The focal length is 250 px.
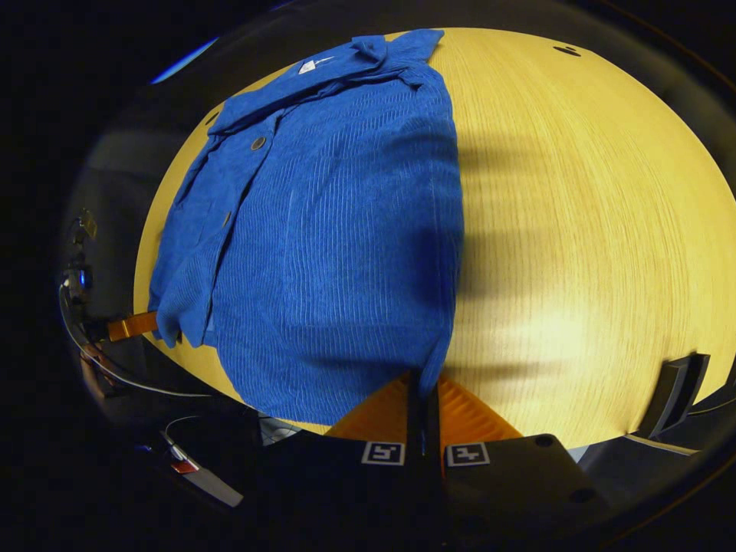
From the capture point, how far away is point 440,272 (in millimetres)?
128

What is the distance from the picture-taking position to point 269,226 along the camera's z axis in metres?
0.183

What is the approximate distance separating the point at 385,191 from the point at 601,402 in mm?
217

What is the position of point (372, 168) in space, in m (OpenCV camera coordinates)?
(0.000, -0.085, 0.158)

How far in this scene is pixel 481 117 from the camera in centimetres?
14.9

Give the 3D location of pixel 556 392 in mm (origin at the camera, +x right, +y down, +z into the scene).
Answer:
(108, 81, 98)

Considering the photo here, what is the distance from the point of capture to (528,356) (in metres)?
0.111

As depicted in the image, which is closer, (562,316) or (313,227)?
(562,316)

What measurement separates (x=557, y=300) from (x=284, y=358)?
0.183m

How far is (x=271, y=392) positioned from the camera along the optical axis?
0.524ft

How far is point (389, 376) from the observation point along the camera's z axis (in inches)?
5.17

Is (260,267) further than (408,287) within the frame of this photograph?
Yes

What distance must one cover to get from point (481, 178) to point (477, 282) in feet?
0.266

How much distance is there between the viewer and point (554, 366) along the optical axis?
10.3 centimetres

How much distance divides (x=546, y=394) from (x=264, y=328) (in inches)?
7.77

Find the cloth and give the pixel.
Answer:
(194, 297)

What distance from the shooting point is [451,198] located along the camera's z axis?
132mm
